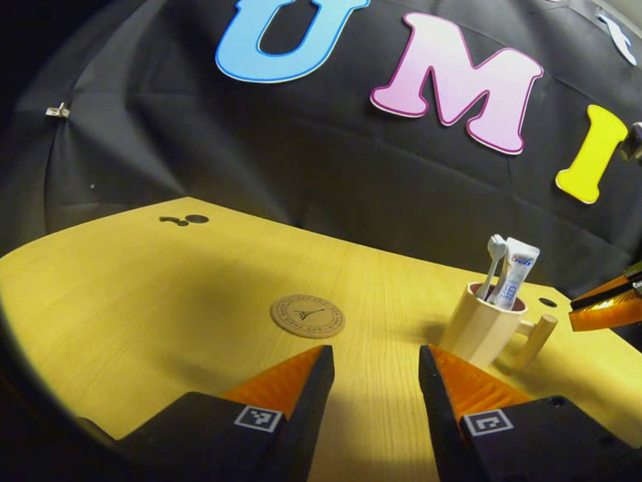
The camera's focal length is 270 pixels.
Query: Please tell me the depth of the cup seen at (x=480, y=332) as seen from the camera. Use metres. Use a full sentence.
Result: The distance from the camera to the cup seen at (x=480, y=332) is 0.225 metres.
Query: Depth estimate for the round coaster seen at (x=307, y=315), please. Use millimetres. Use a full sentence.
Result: From the lens, the round coaster seen at (x=307, y=315) is about 315 millimetres away.
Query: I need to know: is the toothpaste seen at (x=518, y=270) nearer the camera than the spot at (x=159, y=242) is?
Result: yes
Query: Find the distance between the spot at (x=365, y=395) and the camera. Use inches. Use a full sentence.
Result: In camera coordinates, the spot at (x=365, y=395) has a depth of 7.9 inches.
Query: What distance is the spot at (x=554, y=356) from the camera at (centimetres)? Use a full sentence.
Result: From where the picture was taken, the spot at (x=554, y=356) is about 25.6 centimetres away.
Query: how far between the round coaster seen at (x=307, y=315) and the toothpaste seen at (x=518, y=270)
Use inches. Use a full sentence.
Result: The direct distance between the round coaster seen at (x=307, y=315) and the toothpaste seen at (x=518, y=270) works out to 9.8 inches.
